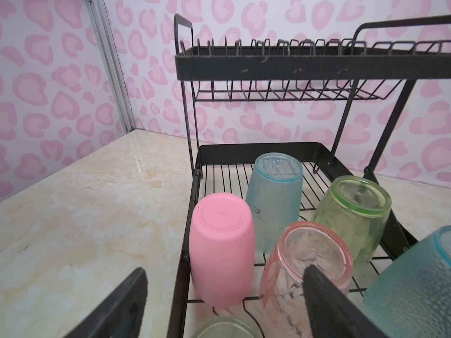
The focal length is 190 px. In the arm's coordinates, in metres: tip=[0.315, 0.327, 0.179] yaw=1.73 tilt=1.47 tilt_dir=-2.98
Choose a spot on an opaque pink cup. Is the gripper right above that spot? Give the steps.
Opaque pink cup: pixel (222, 234)
Going straight down, the gripper lands at: (226, 322)
Offset right in the picture ≈ -0.004 m
Offset up in the picture ≈ 0.059 m
Picture right, in the arm's axes = (cos(yaw), sin(yaw)) = (cos(1.73), sin(1.73)) = (-0.159, 0.987)
Picture up, in the arm's axes = (-sin(yaw), cos(yaw)) = (-0.987, -0.159)
Move = offset right * picture right + offset up * picture up = -0.004 * (-0.159, 0.987) + 0.059 * (-0.987, -0.159) = (-0.058, -0.013) m
Target = tip + move = (0.315, 0.327) + (-0.058, -0.013) = (0.257, 0.314) m
Length of the move = sqrt((-0.058)^2 + (-0.013)^2) = 0.059 m
Lined up (within 0.02 m)? 0.059 >= 0.02, so no
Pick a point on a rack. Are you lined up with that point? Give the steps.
Rack: pixel (335, 69)
Going straight down, the gripper lands at: (226, 322)
Offset right in the picture ≈ 0.097 m
Offset up in the picture ≈ 0.128 m
Picture right, in the arm's axes = (cos(yaw), sin(yaw)) = (cos(1.73), sin(1.73)) = (-0.159, 0.987)
Picture up, in the arm's axes = (-sin(yaw), cos(yaw)) = (-0.987, -0.159)
Move = offset right * picture right + offset up * picture up = 0.097 * (-0.159, 0.987) + 0.128 * (-0.987, -0.159) = (-0.142, 0.075) m
Target = tip + move = (0.315, 0.327) + (-0.142, 0.075) = (0.173, 0.402) m
Length of the move = sqrt((-0.142)^2 + 0.075^2) = 0.161 m
Lined up (within 0.02 m)? 0.161 >= 0.02, so no
